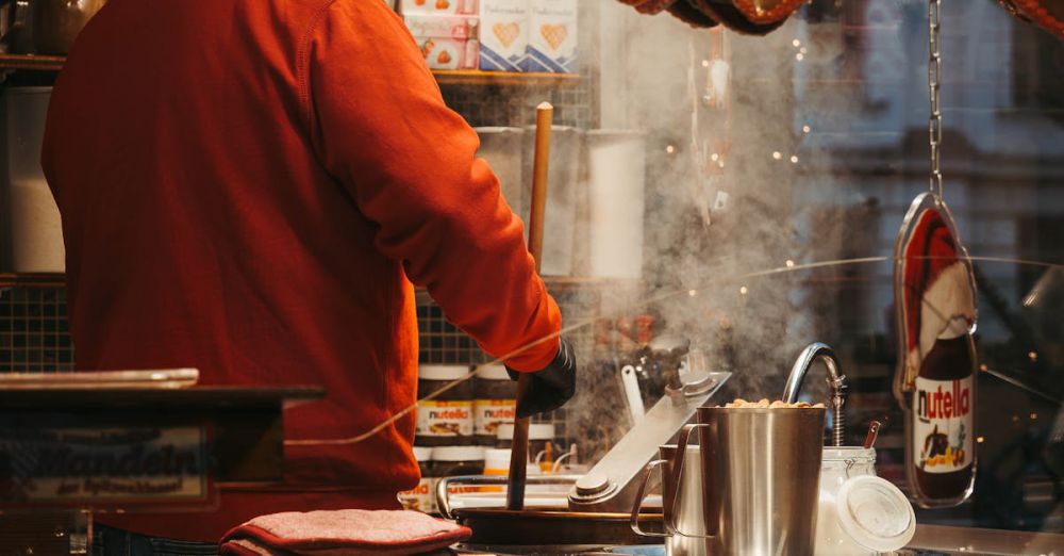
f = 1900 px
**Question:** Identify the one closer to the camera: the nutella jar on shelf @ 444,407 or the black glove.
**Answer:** the black glove

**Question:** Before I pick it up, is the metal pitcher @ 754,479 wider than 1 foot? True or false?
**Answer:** false

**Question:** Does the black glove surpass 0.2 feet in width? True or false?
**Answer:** true

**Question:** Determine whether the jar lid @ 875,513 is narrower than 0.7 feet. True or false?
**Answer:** true

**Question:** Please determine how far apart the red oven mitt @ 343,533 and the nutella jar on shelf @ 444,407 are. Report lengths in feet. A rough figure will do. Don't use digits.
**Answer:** five feet

